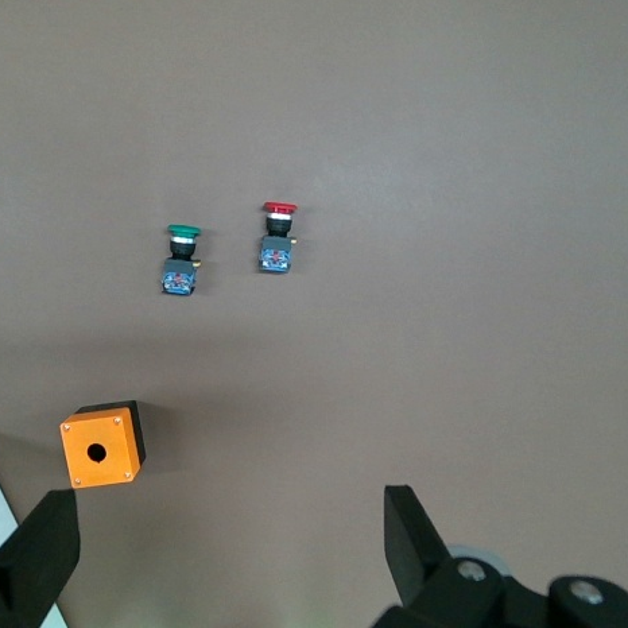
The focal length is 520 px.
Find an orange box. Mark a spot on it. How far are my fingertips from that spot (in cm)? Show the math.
Where the fingertips would meet: pixel (231, 496), depth ≈ 16.4 cm
Orange box: pixel (103, 438), depth ≈ 58.7 cm
Forward = object depth - fingertip depth = 58.7 - 16.4 = 42.3 cm
Right of the fingertips ≈ -17.3 cm
Down from the fingertips ≈ 8.9 cm
Straight-line distance = √(forward² + right² + down²) = √(42.3² + (-17.3)² + 8.9²) = 46.6 cm
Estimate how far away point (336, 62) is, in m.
0.592
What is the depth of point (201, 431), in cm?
65.2
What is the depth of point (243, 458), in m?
0.655
